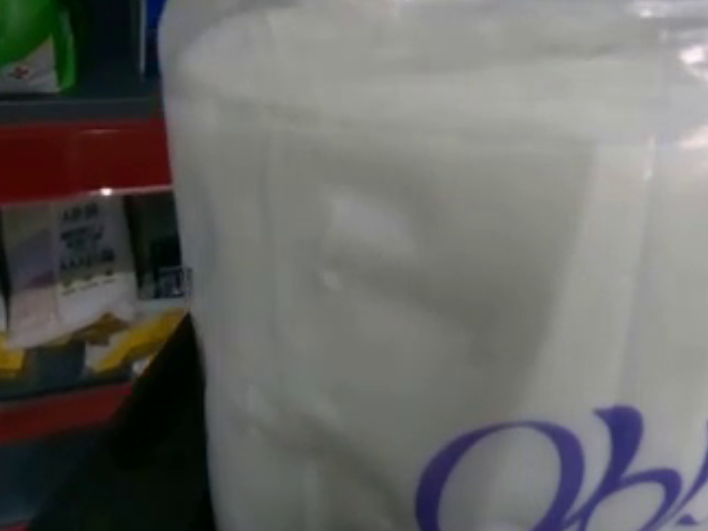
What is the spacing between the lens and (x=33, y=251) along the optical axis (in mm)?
689

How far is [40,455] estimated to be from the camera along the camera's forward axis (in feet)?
3.360

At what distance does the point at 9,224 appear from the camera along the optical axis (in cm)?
70.9

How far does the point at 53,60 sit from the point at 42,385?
446mm

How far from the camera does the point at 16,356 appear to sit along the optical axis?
680 millimetres

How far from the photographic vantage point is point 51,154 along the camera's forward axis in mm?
335

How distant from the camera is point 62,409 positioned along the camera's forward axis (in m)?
0.697

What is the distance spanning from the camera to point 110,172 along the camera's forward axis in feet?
1.147

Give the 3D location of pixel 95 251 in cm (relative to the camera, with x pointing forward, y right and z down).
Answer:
(67.2, -23.3, -1.2)

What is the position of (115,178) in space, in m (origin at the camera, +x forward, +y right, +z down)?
(0.353, -0.113, -0.041)

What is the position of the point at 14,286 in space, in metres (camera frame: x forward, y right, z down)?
(0.679, -0.307, 0.020)

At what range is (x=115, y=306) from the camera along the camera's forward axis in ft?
2.164

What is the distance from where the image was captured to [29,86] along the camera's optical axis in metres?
0.324
